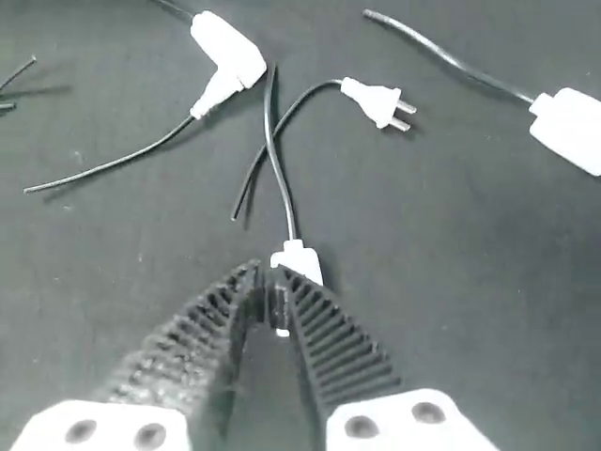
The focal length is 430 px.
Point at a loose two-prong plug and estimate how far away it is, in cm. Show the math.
Position in the image: (376, 98)
Edges: (372, 120), (380, 85)
Apparent size = √((380 − 372)² + (120 − 85)²) = 36 px
True size ≈ 2.2 cm
Distance = focal length × true size ÷ apparent size = 430 × 2.2 ÷ 36 = 26.3 cm
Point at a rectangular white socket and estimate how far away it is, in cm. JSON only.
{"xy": [571, 128], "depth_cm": 25.0}
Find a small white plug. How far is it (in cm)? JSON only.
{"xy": [299, 258], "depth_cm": 25.6}
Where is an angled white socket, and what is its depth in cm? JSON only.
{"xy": [225, 53], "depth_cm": 27.8}
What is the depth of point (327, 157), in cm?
28.6
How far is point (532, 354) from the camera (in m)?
0.246
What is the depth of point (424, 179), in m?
0.273
